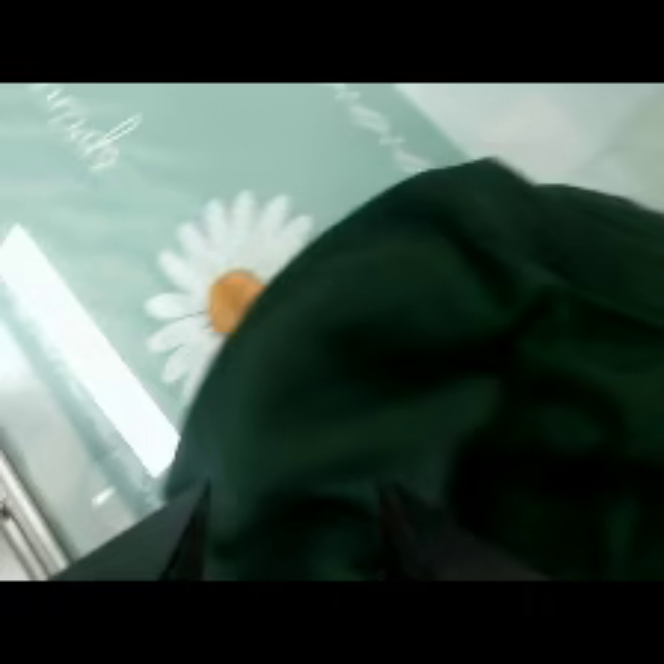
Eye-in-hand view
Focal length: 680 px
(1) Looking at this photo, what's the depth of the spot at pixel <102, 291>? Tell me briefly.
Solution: Around 16.5 inches.
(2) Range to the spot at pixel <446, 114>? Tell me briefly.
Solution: That's 12.7 inches.
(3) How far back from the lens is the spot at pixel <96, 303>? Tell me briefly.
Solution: Depth: 16.6 inches.
